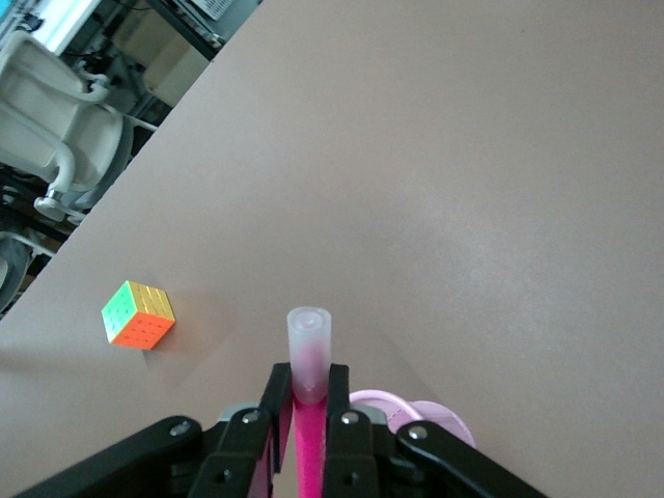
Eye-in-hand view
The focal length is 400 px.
The real-world width of the small colour cube is close to 8.2 cm.
The distance between the lens and the small colour cube is 49.8 cm.
In this image, the depth of the pink marker is roughly 14.1 cm.
The straight-line distance between the pink marker at (309, 324) and the small colour cube at (137, 315) is 43.2 cm.
